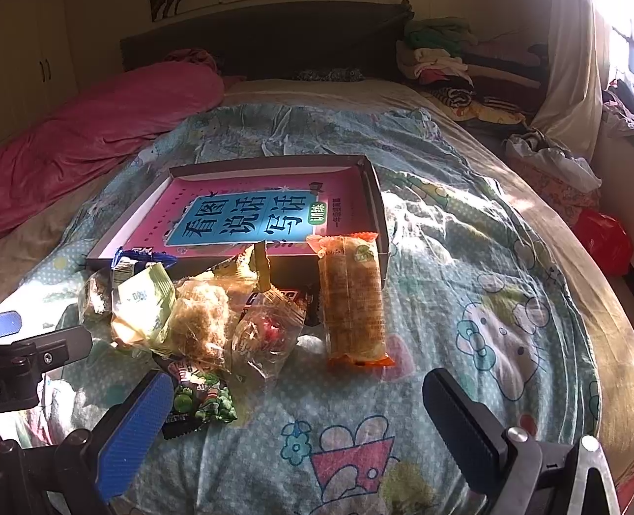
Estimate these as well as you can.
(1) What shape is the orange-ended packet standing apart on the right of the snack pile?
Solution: It is a long, narrow rectangle.
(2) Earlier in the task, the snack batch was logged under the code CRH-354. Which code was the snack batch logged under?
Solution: CRH-354
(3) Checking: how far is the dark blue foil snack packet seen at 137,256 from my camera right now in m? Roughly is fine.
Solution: approx. 0.23m
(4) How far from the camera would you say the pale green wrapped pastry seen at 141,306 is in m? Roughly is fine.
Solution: approx. 0.20m
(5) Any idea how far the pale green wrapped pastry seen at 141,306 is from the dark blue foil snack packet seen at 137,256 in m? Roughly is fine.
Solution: approx. 0.05m
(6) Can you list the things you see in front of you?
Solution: I see a pile of wrapped snacks, a shallow box with a pink and blue printed panel, a patterned blue cover, a pink bundle of bedding and stacks of folded cloth.
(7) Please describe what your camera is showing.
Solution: My gripper is open over a bed with a light blue cartoon-print cover, where assorted wrapped snacks sit in front of a shallow box showing large Chinese characters, with sunlight coming in from the right.
